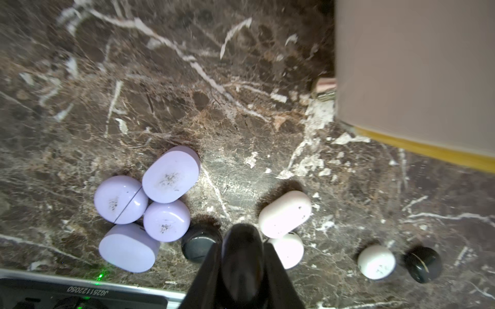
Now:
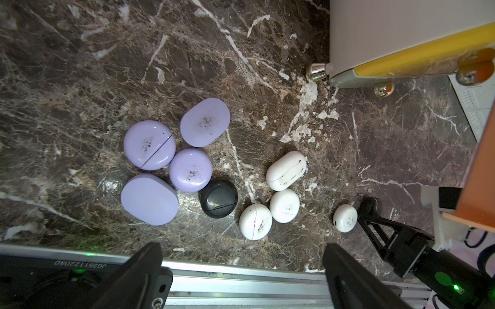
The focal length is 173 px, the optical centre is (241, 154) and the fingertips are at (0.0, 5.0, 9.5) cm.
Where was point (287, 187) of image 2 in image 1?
[284, 234]
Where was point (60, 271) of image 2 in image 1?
[70, 298]
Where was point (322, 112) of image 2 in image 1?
[342, 136]
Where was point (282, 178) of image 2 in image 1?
[276, 227]
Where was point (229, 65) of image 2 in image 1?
[200, 99]
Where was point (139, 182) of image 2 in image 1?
[112, 239]
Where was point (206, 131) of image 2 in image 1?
[171, 188]
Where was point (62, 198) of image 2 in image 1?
[62, 242]
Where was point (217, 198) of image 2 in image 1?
[195, 248]
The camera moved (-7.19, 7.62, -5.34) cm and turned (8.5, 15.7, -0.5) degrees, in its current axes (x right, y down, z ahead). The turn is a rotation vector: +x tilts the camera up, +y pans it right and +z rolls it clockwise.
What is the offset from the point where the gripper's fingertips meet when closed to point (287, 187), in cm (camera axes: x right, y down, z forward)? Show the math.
Same point in image 1: (284, 234)
Lens distortion: small
Corrected for the turn = (284, 234) rotated by (-8.5, -15.7, 0.5) degrees = (236, 265)
Parallax in y = 265 - 187 = 78 px
Pixels from centre = 265 - 154 = 111 px
Depth = (focal length · move down - pixels from centre · move ahead) / parallax = (173 · 7.62 - 111 · (-5.34)) / 78 = (1318.26 - (-592.74)) / 78 = 1911 / 78 = 24.5 cm
Right of the camera ≈ 6.4 cm
Down from the camera ≈ 4.4 cm
From the fingertips = (right, down, depth) - fingertips = (6.4, 4.4, 24.5) - (0.0, 5.0, 9.5) = (6.4, -0.6, 15.0) cm
Would the fingertips close on that exact spot? no
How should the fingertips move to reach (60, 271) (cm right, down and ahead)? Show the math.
Same point in image 1: (70, 298)
Lens distortion: small
Corrected for the turn = (70, 298) rotated by (-8.5, -15.7, 0.5) degrees = (-131, 442)
Parallax in x = -131 - 60 = -191 px
Pixels from centre = -131 - 241 = -372 px
Depth = (focal length · move right - pixels from centre · move ahead) / parallax = (173 · (-7.19) - (-372) · (-5.34)) / (-191) = (-1243.87 - 1986.48) / (-191) = -3230.35 / (-191) = 16.9 cm
Right of the camera ≈ -17.8 cm
Down from the camera ≈ 10.8 cm
From the fingertips = (right, down, depth) - fingertips = (-17.8, 10.8, 16.9) - (0.0, 5.0, 9.5) = (-17.8, 5.8, 7.4) cm
Would the fingertips close on that exact spot? no
